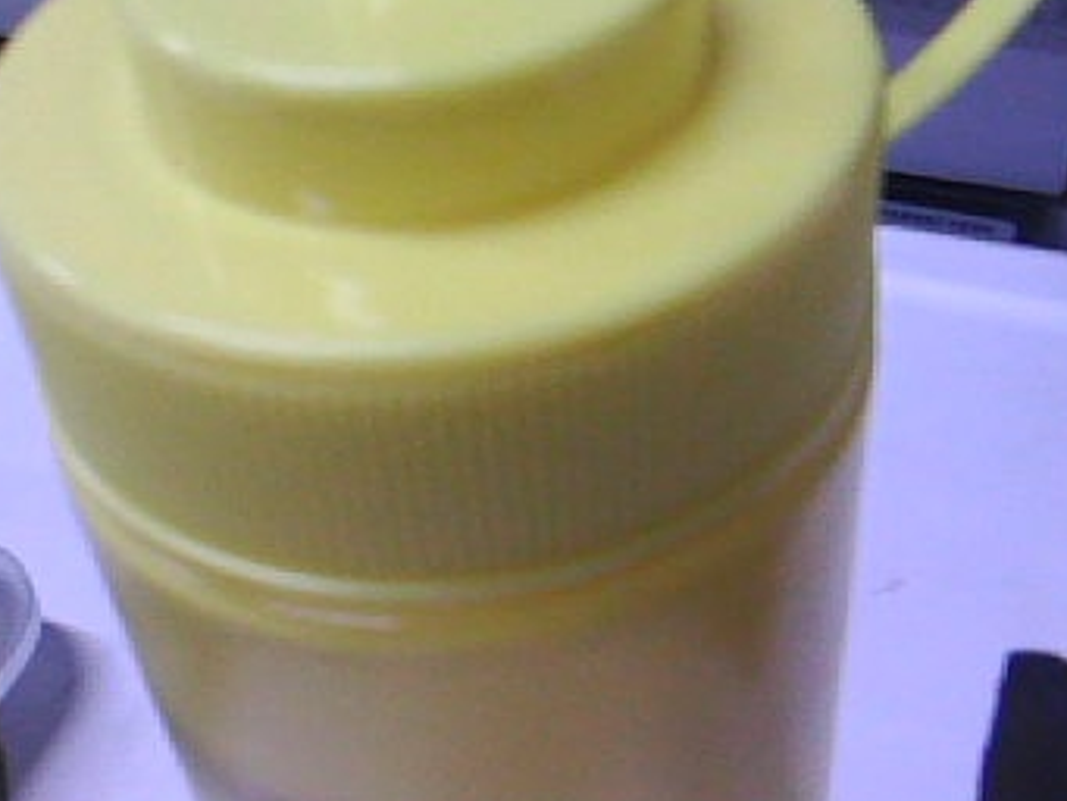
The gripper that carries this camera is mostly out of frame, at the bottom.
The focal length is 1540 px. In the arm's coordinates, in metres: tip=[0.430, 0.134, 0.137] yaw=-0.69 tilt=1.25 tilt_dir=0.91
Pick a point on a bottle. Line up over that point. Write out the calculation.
Bottle: at (427, 179)
Going straight down, the gripper lands at: (530, 778)
Gap right in the picture ≈ -0.002 m
Gap up in the picture ≈ 0.005 m
Picture right, in the arm's axes = (cos(yaw), sin(yaw)) = (cos(-0.69), sin(-0.69)) = (0.771, -0.637)
Picture up, in the arm's axes = (-sin(yaw), cos(yaw)) = (0.637, 0.771)
Move = gap right × picture right + gap up × picture up = -0.002 × (0.771, -0.637) + 0.005 × (0.637, 0.771) = (0.002, 0.005) m
New position = tip + move = (0.430, 0.134) + (0.002, 0.005) = (0.432, 0.139) m
Length of the move = √(0.002² + 0.005²) = 0.005 m
Already lined up (within 0.02 m)? 0.005 < 0.02, so yes
